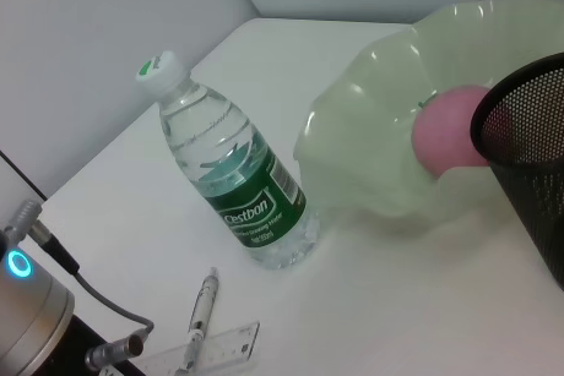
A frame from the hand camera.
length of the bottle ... 0.18 meters
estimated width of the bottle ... 0.06 meters
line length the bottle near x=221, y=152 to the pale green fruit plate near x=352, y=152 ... 0.12 meters
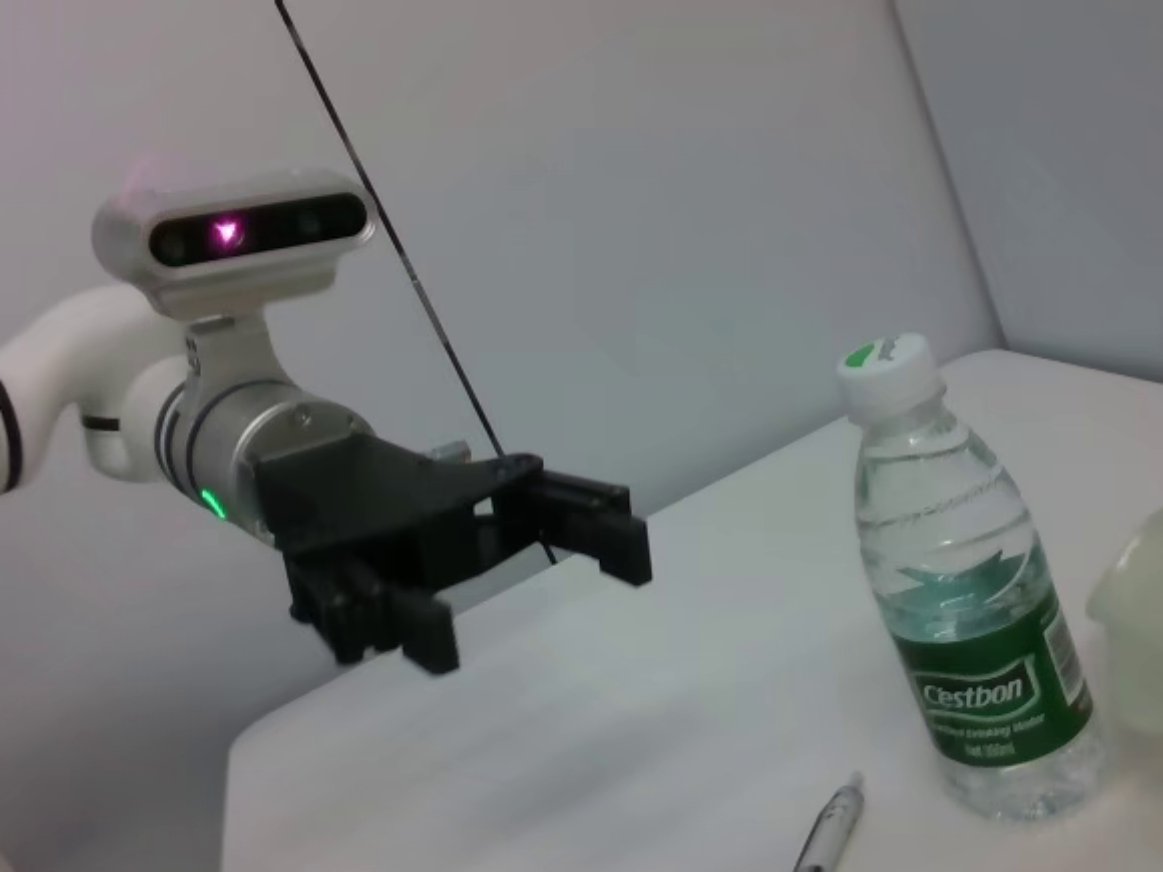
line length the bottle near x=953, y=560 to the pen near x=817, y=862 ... 0.13 meters
